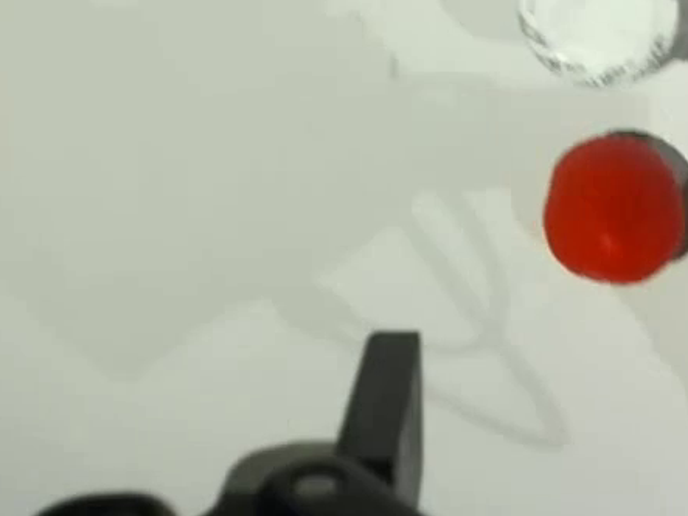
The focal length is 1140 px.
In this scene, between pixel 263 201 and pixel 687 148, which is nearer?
pixel 687 148

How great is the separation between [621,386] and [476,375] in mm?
56

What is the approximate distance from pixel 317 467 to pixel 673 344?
0.964 ft

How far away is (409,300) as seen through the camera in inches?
16.90

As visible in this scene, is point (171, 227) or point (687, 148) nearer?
point (687, 148)

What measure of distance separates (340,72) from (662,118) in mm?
115

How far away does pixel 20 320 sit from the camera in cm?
52.5

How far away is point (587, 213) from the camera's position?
336 mm

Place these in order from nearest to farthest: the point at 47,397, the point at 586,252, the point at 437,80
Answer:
the point at 586,252
the point at 437,80
the point at 47,397

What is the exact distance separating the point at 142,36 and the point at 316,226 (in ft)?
0.310

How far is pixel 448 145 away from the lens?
39.6 centimetres

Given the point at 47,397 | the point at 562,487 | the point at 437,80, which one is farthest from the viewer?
the point at 47,397

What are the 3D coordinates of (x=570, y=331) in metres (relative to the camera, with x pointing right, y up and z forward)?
(0.082, -0.027, 0.404)

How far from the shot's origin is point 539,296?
15.90 inches

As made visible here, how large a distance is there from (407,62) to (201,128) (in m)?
0.091

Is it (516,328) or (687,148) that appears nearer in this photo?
(687,148)

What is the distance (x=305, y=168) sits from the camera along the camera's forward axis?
0.426 metres

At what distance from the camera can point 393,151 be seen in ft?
1.332

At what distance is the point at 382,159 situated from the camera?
0.410 metres

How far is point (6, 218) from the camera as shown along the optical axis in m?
0.503

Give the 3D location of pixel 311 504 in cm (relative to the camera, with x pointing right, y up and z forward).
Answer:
(-0.3, -2.4, 11.5)

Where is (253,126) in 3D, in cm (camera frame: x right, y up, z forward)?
(-3.2, 4.9, 42.9)

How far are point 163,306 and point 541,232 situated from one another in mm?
171
